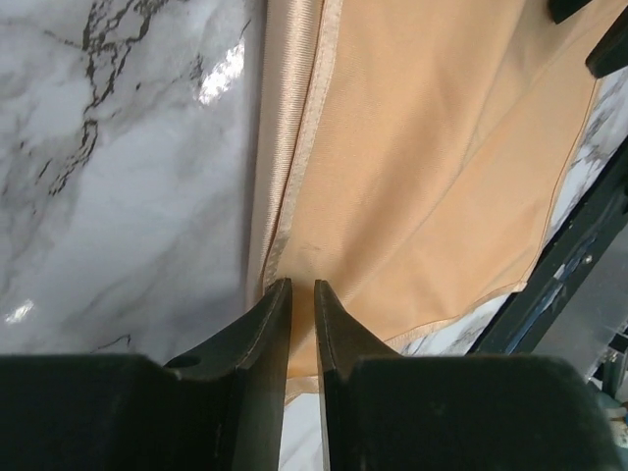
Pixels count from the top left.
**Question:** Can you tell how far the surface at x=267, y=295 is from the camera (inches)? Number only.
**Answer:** 4.9

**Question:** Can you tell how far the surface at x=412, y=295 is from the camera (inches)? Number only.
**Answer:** 8.2

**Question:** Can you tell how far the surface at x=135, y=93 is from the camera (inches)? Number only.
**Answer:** 3.8

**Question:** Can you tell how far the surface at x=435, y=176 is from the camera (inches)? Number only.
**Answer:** 6.6

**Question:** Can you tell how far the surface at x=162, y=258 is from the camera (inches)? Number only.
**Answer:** 4.7

